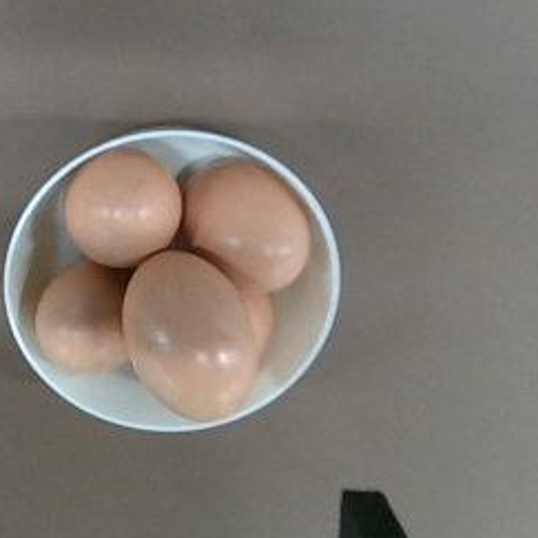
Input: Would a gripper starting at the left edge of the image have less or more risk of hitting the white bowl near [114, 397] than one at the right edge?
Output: more
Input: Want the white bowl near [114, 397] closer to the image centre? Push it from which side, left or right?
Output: left
